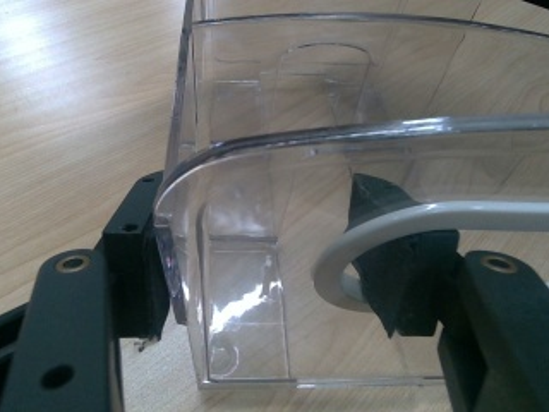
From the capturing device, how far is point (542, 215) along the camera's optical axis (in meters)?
0.078

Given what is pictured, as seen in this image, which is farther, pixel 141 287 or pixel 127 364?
pixel 127 364

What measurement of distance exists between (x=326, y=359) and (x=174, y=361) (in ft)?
0.233

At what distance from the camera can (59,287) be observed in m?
0.065

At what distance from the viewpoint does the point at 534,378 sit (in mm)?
52

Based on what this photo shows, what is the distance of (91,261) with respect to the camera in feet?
0.238

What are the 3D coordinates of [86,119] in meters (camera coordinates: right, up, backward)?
(-0.139, 0.064, -0.263)

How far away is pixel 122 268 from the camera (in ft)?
0.255

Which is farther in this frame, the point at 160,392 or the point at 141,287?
the point at 160,392

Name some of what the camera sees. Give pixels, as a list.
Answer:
- organizer (381,95)

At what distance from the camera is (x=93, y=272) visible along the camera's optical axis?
0.070m

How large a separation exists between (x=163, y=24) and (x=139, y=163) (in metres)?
0.198

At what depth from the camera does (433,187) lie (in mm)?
83

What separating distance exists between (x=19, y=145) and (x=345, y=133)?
253 mm

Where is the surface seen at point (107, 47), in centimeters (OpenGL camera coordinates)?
(-15.3, 14.6, -32.8)

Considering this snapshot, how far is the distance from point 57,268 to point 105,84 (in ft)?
0.872

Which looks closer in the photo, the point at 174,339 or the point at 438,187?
the point at 438,187

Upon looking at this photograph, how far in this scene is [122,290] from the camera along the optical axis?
0.080 m
